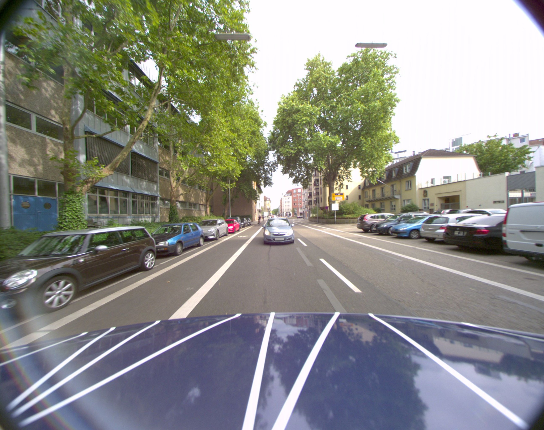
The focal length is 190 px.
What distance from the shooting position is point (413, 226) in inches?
450

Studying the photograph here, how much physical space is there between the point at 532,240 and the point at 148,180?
25421 mm

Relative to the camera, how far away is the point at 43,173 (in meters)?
11.4

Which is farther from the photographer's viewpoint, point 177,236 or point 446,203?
point 446,203

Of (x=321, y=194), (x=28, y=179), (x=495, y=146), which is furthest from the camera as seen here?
(x=321, y=194)

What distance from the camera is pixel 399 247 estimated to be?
9467mm

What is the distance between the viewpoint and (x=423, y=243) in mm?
10466

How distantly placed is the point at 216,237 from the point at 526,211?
537 inches

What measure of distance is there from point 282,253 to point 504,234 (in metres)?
7.35

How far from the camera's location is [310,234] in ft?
51.7

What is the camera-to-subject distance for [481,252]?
7716 mm

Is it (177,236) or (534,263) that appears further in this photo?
(177,236)

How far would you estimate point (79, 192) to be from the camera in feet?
30.6

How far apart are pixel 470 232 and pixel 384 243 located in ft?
13.0

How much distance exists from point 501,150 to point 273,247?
44.3 meters

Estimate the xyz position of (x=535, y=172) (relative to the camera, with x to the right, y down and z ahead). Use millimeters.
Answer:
(23621, -3969, 17184)

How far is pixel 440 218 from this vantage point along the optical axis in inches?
384

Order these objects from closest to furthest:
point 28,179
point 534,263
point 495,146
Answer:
point 534,263 → point 28,179 → point 495,146

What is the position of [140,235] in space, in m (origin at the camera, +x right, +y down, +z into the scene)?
(-4.27, 0.60, 6.14)

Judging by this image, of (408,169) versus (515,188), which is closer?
(515,188)

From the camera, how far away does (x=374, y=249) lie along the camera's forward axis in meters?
8.94

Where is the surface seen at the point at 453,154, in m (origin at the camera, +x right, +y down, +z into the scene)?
(29.71, -10.26, 31.46)

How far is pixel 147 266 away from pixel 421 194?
3772cm
